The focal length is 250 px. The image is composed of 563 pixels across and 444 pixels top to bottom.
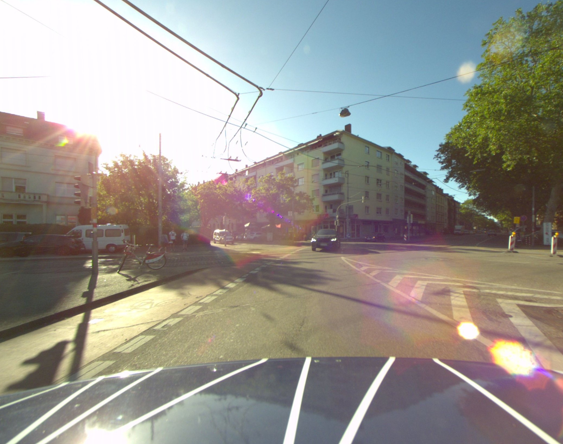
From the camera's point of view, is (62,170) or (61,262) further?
(62,170)

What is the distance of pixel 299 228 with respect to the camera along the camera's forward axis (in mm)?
46965

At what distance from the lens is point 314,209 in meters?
43.1

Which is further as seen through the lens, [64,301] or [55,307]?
[64,301]

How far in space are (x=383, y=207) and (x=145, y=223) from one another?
38628mm

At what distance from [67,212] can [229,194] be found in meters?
22.2

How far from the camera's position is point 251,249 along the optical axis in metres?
21.5

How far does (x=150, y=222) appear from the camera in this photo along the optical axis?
99.0 ft

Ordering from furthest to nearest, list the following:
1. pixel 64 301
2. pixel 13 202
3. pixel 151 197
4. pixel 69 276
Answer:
pixel 13 202 > pixel 151 197 > pixel 69 276 > pixel 64 301

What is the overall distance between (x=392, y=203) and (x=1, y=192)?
56.5 meters

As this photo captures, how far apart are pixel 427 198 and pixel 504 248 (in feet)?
201

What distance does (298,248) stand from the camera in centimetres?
2198

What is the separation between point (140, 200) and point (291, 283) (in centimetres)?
2545

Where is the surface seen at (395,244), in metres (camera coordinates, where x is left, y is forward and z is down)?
(-8.46, 17.13, 1.63)

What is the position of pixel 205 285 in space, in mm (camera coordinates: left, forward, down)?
(2213, 7676, 1930)

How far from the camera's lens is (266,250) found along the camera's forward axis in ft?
67.8

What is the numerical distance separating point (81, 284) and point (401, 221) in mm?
54503

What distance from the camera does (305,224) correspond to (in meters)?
45.2

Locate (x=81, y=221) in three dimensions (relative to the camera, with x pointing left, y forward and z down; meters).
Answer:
(26.23, 36.55, 0.03)

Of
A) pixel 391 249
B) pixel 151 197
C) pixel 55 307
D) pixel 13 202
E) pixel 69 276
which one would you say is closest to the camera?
pixel 55 307

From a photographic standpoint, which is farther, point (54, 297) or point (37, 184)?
point (37, 184)

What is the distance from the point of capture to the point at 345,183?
39421mm

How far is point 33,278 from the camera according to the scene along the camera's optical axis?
8970mm
